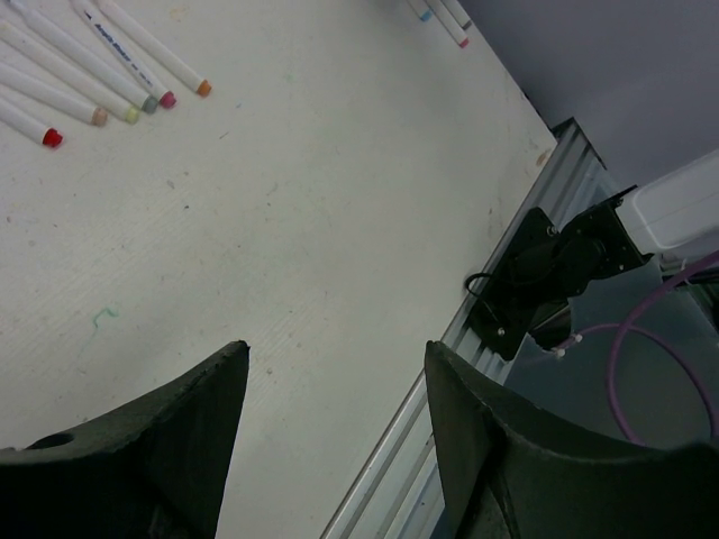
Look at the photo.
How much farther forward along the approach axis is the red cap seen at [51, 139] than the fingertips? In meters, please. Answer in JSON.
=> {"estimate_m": 0.177}
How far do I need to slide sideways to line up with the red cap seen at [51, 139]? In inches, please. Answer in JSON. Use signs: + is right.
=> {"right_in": -7.8}
